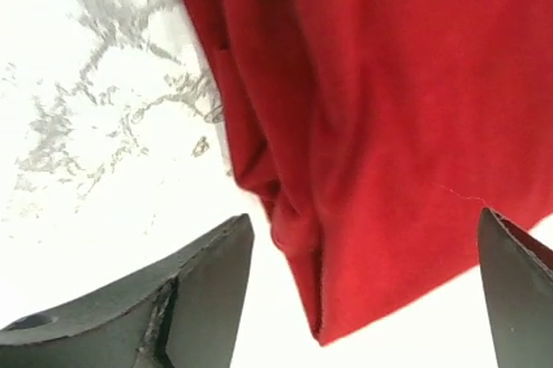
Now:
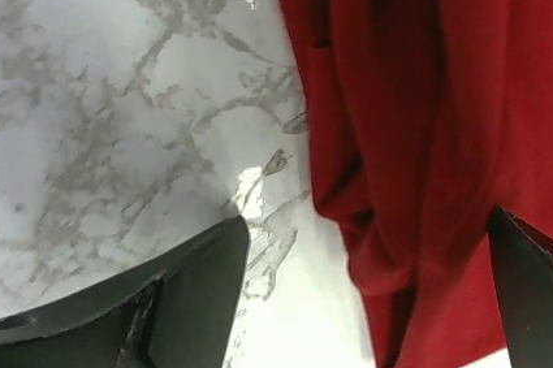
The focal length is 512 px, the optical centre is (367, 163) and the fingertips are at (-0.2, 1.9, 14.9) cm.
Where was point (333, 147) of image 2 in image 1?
[246, 130]
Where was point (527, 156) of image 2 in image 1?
[396, 127]
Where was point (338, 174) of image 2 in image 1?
[251, 153]
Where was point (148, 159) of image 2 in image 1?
[95, 145]
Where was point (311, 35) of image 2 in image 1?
[218, 44]
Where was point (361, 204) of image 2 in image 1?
[269, 176]
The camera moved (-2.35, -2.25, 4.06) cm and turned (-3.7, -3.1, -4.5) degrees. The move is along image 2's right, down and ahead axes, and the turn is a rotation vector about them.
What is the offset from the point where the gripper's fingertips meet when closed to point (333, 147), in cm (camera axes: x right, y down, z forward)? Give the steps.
In image 1: (246, 130)
Lens distortion: small
With the camera's turn undone = (246, 130) rotated by (3.7, 3.1, 4.5) degrees = (278, 89)
Shift in y = 89 - 147 = -58 px
Pixels from centre = 89 - 163 = -74 px
Depth = (focal length * move down - pixels from centre * move ahead) / shift = (512 * (-2.25) - (-74) * 4.06) / (-58) = (-1152 - (-300.44)) / (-58) = -851.56 / (-58) = 14.7 cm
Right of the camera = (x - centre x) * depth / focal length = (333 - 367) * 14.7 / 512 = -1.0 cm
Down from the camera = (y - centre y) * depth / focal length = (147 - 163) * 14.7 / 512 = -0.5 cm
Offset = (right, down, depth) - fingertips = (-1.0, -0.5, 14.7) - (-0.2, 1.9, 14.9) = (-0.8, -2.4, -0.2) cm
If I closed now, would that point be between the fingertips? no
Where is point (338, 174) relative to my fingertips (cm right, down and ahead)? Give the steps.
In image 1: (251, 153)
Lens distortion: small
With the camera's turn undone = (251, 153) rotated by (3.7, 3.1, 4.5) degrees = (282, 112)
Shift in y = 112 - 174 = -62 px
Pixels from centre = 112 - 163 = -51 px
Depth = (focal length * move down - pixels from centre * move ahead) / shift = (512 * (-2.25) - (-51) * 4.06) / (-62) = (-1152 - (-207.06)) / (-62) = -944.94 / (-62) = 15.2 cm
Right of the camera = (x - centre x) * depth / focal length = (338 - 367) * 15.2 / 512 = -0.9 cm
Down from the camera = (y - centre y) * depth / focal length = (174 - 163) * 15.2 / 512 = 0.3 cm
Offset = (right, down, depth) - fingertips = (-0.9, 0.3, 15.2) - (-0.2, 1.9, 14.9) = (-0.7, -1.6, 0.3) cm
If I closed now, would that point be between the fingertips? maybe
